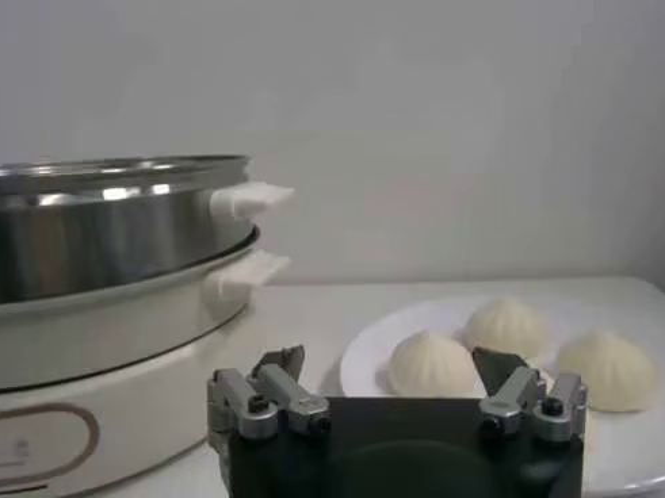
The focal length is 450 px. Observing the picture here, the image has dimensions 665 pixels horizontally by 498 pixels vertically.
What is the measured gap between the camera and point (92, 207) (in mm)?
271

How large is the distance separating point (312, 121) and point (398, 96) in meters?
0.130

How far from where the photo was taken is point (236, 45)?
0.645 meters

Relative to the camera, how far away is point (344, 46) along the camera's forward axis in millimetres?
627

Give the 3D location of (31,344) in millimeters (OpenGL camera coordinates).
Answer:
(-174, -55, -273)

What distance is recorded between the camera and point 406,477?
12.5 cm

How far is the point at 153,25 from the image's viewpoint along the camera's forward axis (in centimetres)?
65.1

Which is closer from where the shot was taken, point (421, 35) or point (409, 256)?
point (421, 35)

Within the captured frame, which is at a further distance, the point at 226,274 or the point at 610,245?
the point at 610,245

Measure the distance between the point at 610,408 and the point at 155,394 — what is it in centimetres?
33.1

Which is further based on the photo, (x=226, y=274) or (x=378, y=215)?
(x=378, y=215)

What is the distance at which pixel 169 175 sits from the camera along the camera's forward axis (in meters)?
0.298

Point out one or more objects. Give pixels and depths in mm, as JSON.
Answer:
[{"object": "steamer wall", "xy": [81, 222], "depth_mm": 269}, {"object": "buns", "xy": [432, 367], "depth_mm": 356}]

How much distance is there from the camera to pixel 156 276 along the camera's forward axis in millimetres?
297

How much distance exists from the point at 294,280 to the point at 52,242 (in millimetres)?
484

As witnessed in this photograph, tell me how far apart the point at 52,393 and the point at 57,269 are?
2.99 inches

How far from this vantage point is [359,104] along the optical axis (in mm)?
648

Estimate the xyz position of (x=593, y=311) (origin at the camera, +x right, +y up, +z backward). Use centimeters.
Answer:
(29.8, -7.2, -48.7)
